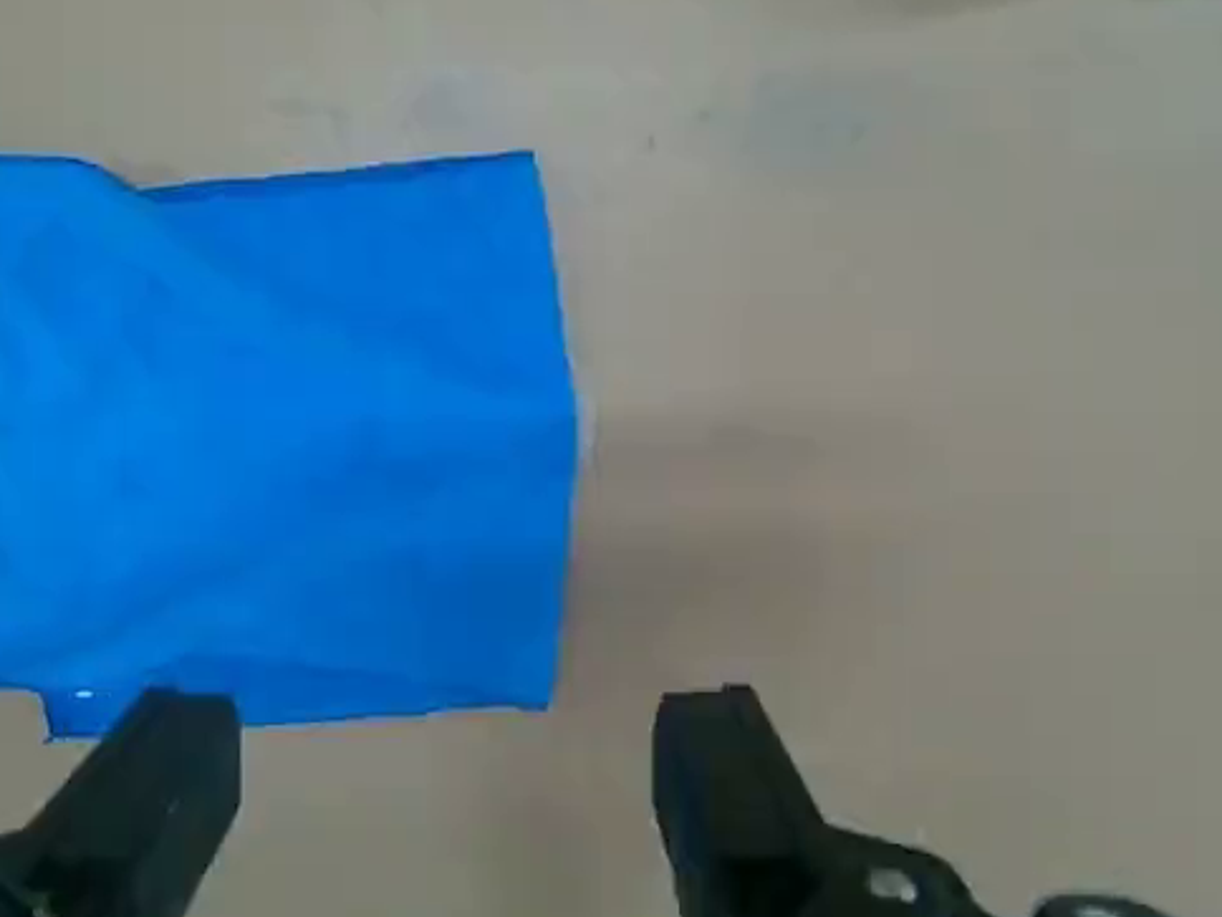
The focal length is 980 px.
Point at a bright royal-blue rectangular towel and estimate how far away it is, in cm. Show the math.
Position in the image: (268, 407)
Opposite edges: (240, 179), (271, 722)
Size in pixels = sqrt((271 - 240)^2 + (722 - 179)^2) = 544 px
Real size ≈ 34.5 cm
Distance = focal length * real size / size in pixels = 980 * 34.5 / 544 = 62.2 cm
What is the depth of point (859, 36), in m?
0.574
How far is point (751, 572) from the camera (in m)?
0.621
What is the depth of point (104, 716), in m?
0.634
